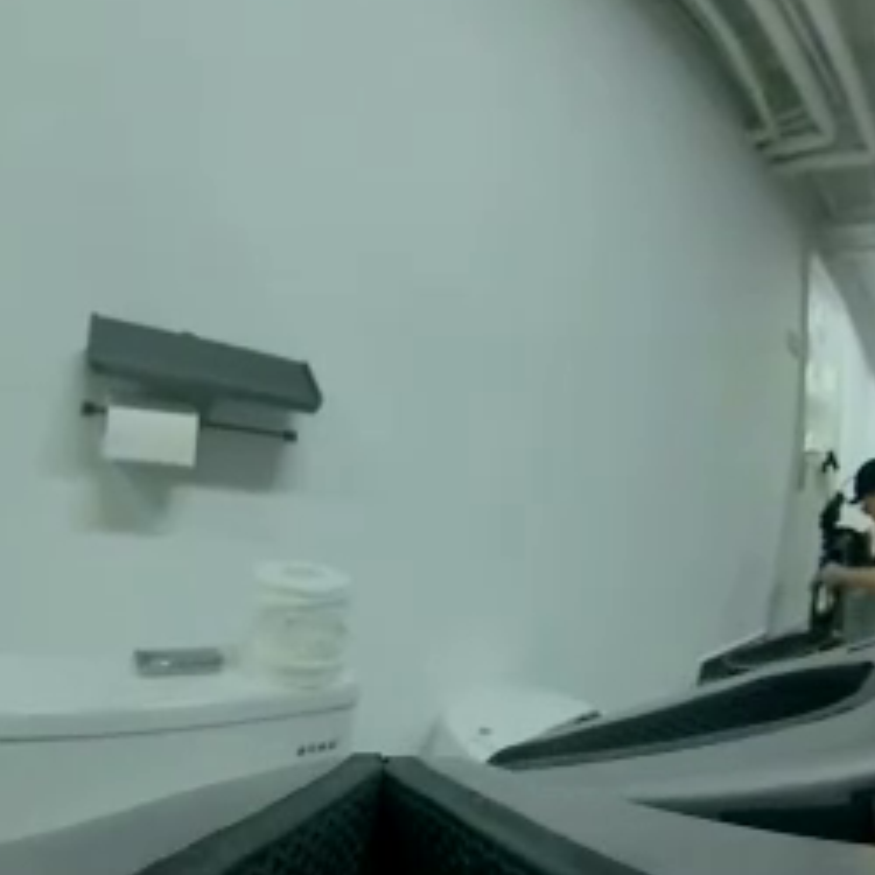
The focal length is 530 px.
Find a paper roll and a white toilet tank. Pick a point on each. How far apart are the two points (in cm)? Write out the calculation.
Paper roll: at (159, 439), depth ≈ 58.2 cm
White toilet tank: at (71, 743), depth ≈ 37.1 cm
Offset in the image plane ≈ 26.7 cm
Depth offset = 58.2 - 37.1 = 21.1 cm
Straight-line distance = √(offset in the image plane² + depth offset²) = √(26.7² + 21.1²) = 34.0 cm
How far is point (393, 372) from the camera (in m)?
0.828
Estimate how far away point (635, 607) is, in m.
1.360
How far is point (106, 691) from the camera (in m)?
0.407
